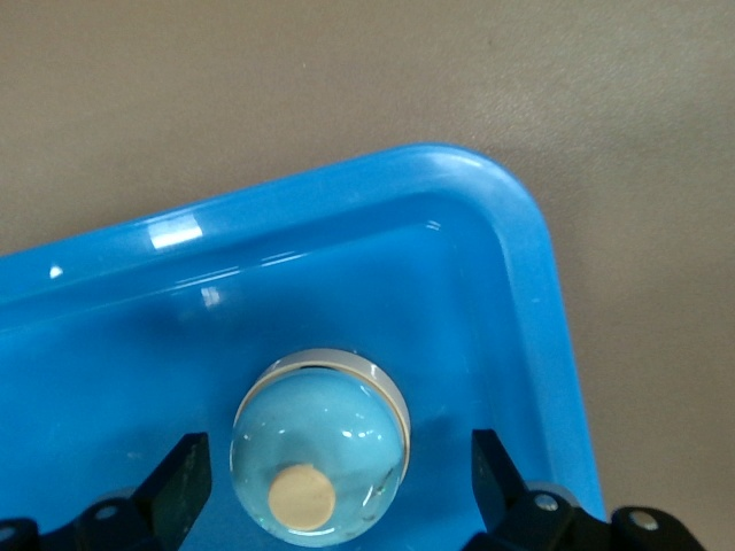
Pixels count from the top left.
Question: Check whether the distance from the camera to the bell at pixel (318, 455) is below 30 centimetres.
Answer: Yes.

Question: Distance of pixel (501, 290) from the lens?
Answer: Around 13.6 centimetres.

Question: Where along the depth axis is pixel (264, 271), counting from the camera?
Answer: Around 16.4 centimetres.

